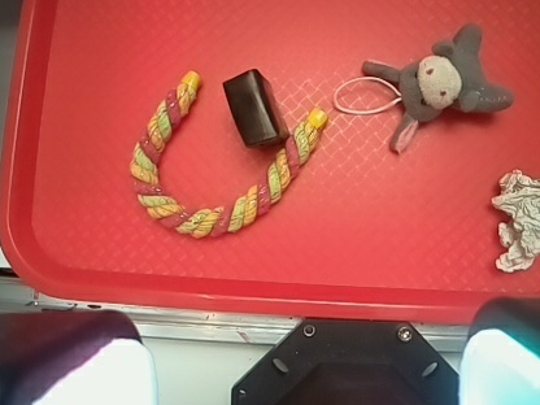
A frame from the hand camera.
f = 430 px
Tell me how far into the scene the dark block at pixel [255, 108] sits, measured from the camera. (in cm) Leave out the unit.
25
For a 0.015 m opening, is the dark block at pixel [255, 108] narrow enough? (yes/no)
No
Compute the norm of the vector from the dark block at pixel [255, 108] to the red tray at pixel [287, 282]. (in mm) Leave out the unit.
112
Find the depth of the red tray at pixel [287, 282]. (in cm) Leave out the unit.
28
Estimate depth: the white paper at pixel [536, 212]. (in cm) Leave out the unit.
26
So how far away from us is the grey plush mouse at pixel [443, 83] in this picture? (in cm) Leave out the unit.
25
